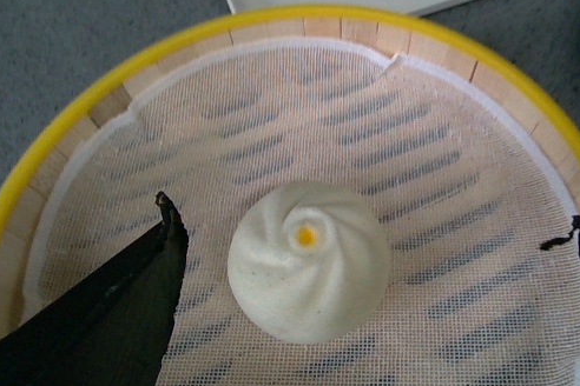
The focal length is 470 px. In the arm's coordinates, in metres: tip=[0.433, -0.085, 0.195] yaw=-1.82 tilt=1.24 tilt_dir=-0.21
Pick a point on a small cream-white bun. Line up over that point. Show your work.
Small cream-white bun: pixel (309, 260)
Where the gripper would land: (379, 348)
Offset right in the picture: about -0.021 m
Offset up in the picture: about 0.016 m
Picture right, in the arm's axes = (cos(yaw), sin(yaw)) = (cos(-1.82), sin(-1.82)) = (-0.247, -0.969)
Picture up, in the arm's axes = (-sin(yaw), cos(yaw)) = (0.969, -0.247)
Move = offset right * picture right + offset up * picture up = -0.021 * (-0.247, -0.969) + 0.016 * (0.969, -0.247) = (0.021, 0.016) m
Target = tip + move = (0.433, -0.085) + (0.021, 0.016) = (0.454, -0.069) m
Length of the move = sqrt(0.021^2 + 0.016^2) = 0.026 m
Lined up to begin with (within 0.02 m)? 0.026 >= 0.02, so no
